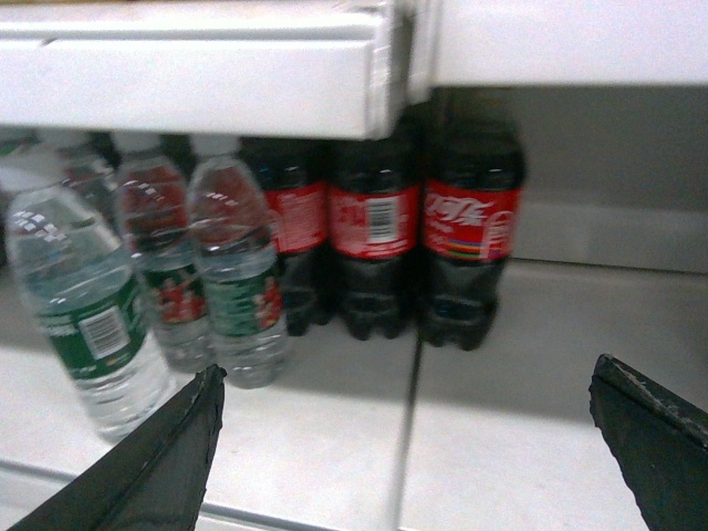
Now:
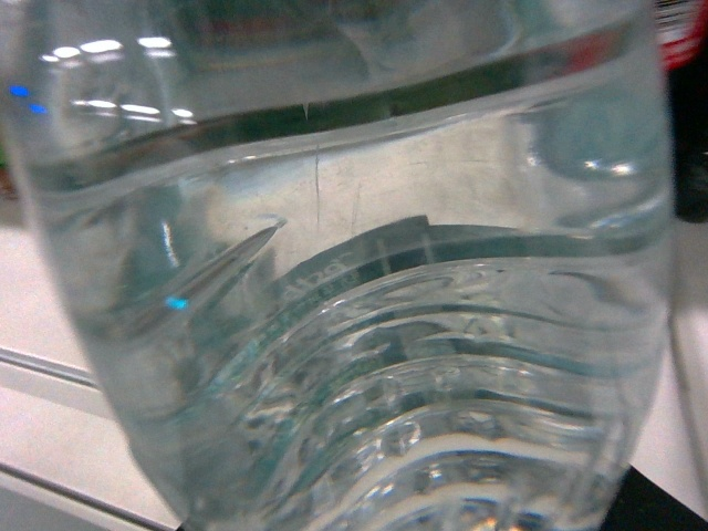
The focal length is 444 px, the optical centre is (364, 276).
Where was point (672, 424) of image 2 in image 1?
[400, 473]
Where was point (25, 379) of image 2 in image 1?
out of view
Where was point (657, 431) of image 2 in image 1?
[389, 478]
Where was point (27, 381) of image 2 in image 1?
out of view
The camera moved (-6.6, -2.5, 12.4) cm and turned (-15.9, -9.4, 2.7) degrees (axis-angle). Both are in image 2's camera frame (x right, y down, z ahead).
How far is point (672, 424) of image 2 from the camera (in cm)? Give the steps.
In image 1: (400, 473)
Lens distortion: small
Corrected for the turn = (400, 473) rotated by (15.9, 9.4, -2.7) degrees = (476, 338)
Shift in x = 476 - 672 = -196 px
Pixels from centre = 476 - 364 = 112 px
Depth = (focal length * move right - pixels from centre * move ahead) / shift = (444 * (-6.6) - 112 * 12.4) / (-196) = (-2930.4 - 1388.8) / (-196) = -4319.2 / (-196) = 22.0 cm
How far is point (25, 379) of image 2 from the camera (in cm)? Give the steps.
In image 1: out of view, so can't triangulate
Depth by eye ≈ 31.0 cm
